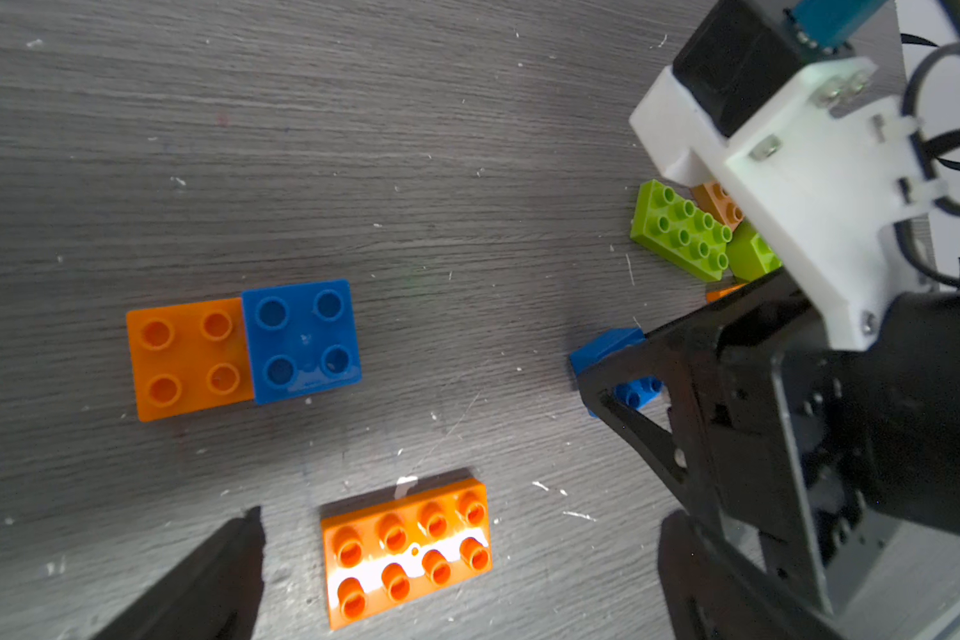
The arm's lateral step to align the jaws with the small green brick at pixel x=676, y=230 is 12 cm right.
The TCP reaches the blue square at pixel x=296, y=319 after a tool-frame translation of 5 cm left, 3 cm up and 5 cm forward.
In the camera picture, the jaws need to travel toward the orange brick at pixel x=185, y=340 by going up.
The forward distance from the fingertips along the tool axis to the small green brick at pixel x=676, y=230 is 16 cm.
Measured along the approach axis, the fingertips are short of the orange brick at pixel x=185, y=340 by 5 cm.
To line up with the orange brick at pixel x=185, y=340, the gripper must shift left.
